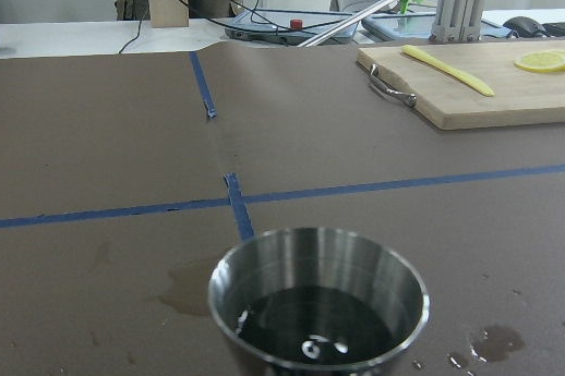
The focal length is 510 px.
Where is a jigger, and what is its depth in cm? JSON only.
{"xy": [319, 307], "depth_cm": 19.7}
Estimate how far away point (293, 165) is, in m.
0.423
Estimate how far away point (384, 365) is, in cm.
15.6
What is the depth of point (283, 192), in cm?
38.5
